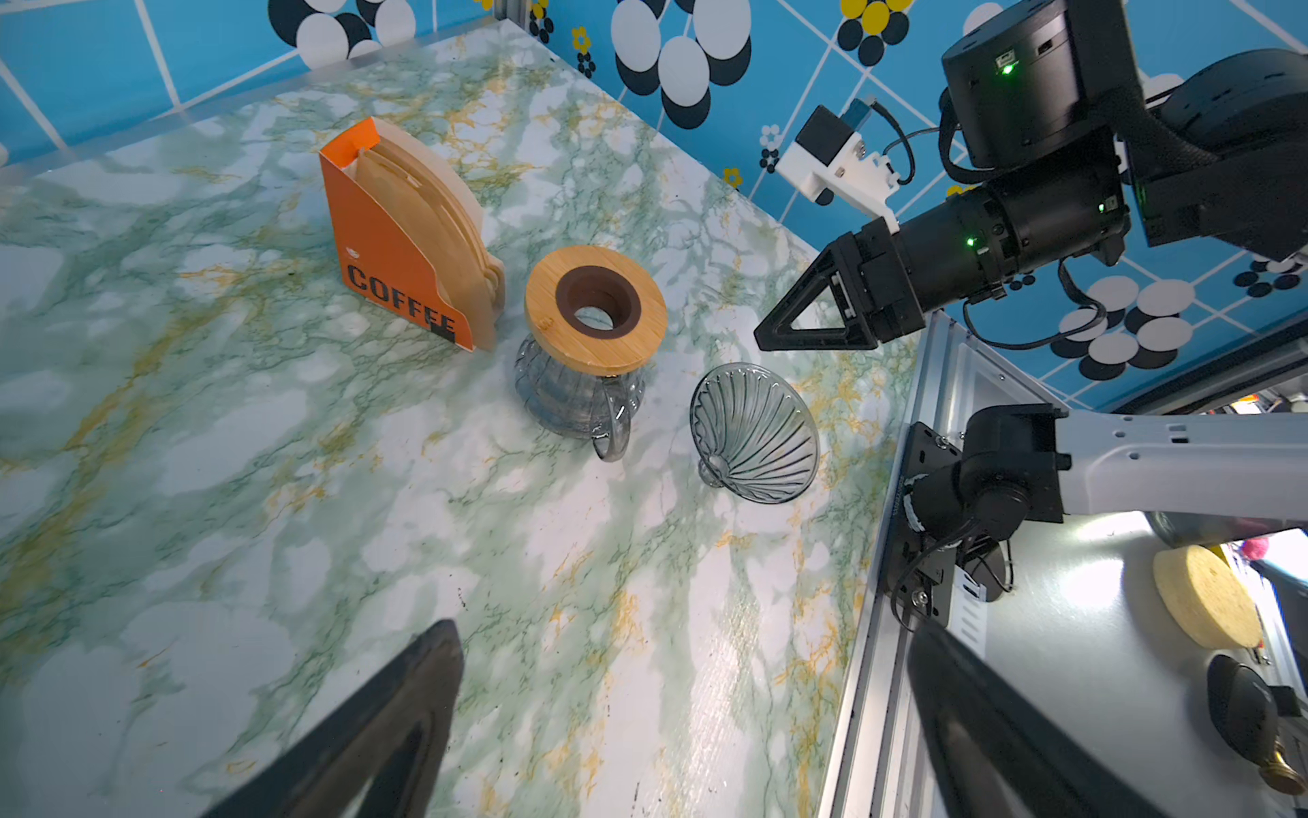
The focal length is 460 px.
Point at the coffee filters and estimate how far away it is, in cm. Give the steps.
Location: (424, 206)
Endpoints: (338, 251), (482, 224)
Size in the image = √((482 - 338)² + (251 - 224)²) = 147 px
Real size ≈ 10.6 cm
Depth = focal length · real size / size in the image = 460 · 10.6 / 147 = 33.2 cm
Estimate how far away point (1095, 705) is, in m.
0.436
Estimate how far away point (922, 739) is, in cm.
36.5
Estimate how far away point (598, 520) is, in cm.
35.8
